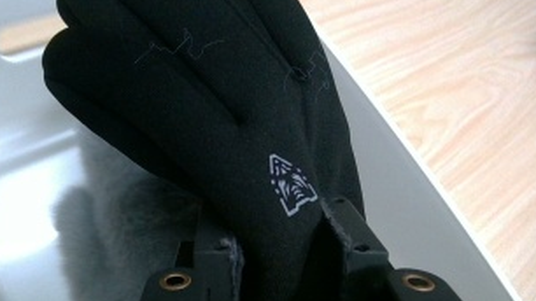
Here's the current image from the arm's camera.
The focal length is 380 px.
### Kindly provide the distance between the glove @ [186, 70] and the small white triangular logo @ [295, 191]. Answer in millimeters. Reply in plain English.
38 mm or so.

### Depth of the glove @ [186, 70] from the viewer? Answer in millimeters. Reply in plain English.
90 mm or so.

### What would a ruler say the small white triangular logo @ [295, 191] is, lengthwise? Answer in millimeters. Reply in plain English.
It measures roughly 13 mm.

